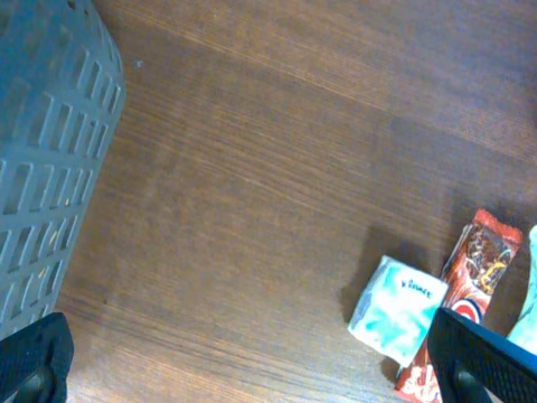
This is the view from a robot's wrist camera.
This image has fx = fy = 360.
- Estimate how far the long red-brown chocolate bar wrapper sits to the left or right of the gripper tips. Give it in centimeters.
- Right 19.5 cm.
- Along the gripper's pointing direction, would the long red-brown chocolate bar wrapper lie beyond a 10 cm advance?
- Yes.
